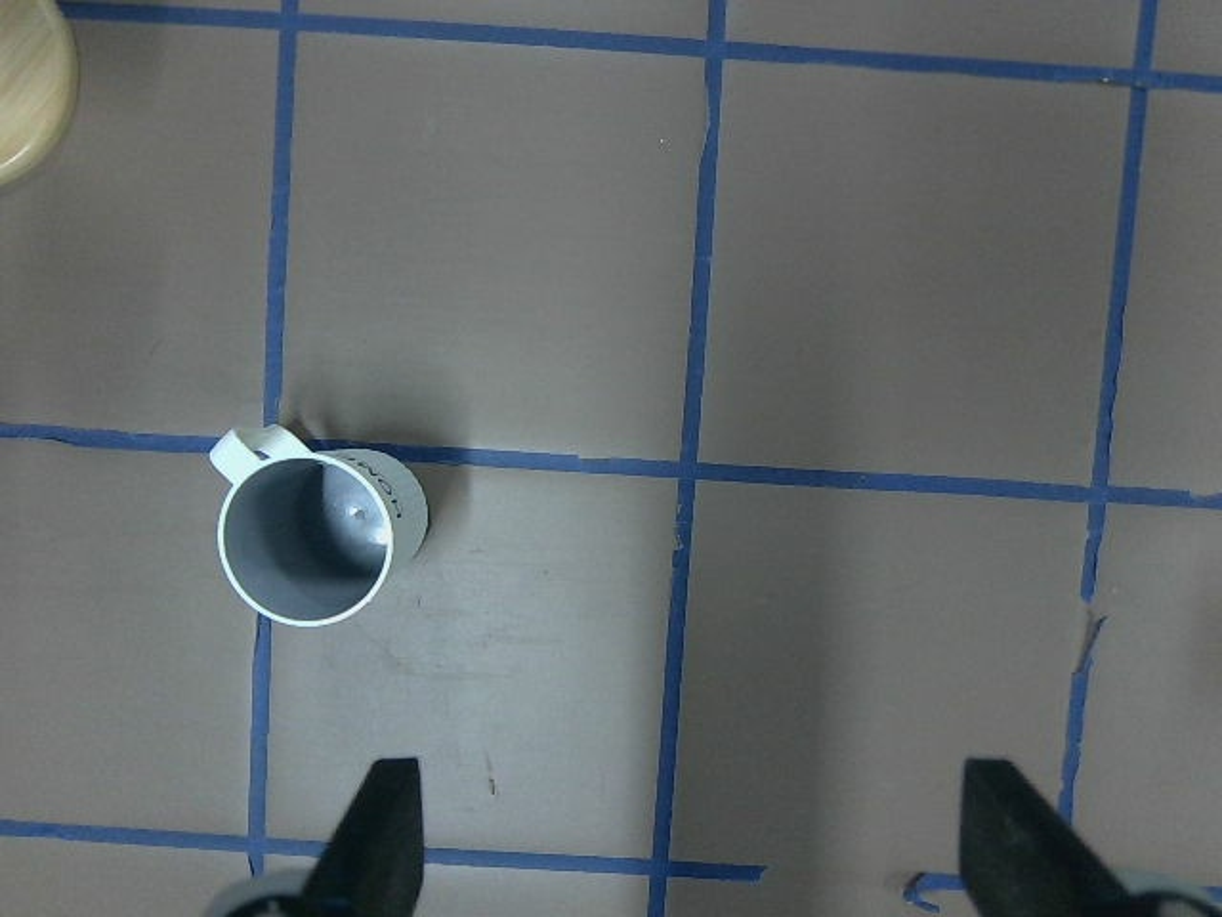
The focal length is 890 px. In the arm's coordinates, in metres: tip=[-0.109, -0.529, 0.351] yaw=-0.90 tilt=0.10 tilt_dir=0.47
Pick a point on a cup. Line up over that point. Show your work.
Cup: pixel (316, 526)
Going straight down, the gripper lands at: (631, 548)
Gap right in the image ~ -0.185 m
Gap up in the image ~ 0.018 m
Image right, in the arm's axes = (cos(yaw), sin(yaw)) = (cos(-0.90), sin(-0.90)) = (0.622, -0.783)
Image up, in the arm's axes = (-sin(yaw), cos(yaw)) = (0.783, 0.622)
Move = gap right * image right + gap up * image up = -0.185 * (0.622, -0.783) + 0.018 * (0.783, 0.622) = (-0.101, 0.156) m
New position = tip + move = (-0.109, -0.529) + (-0.101, 0.156) = (-0.210, -0.373) m
Length of the move = sqrt((-0.101)**2 + 0.156**2) = 0.186 m
Already lined up (within 0.02 m)? 0.186 >= 0.02, so no
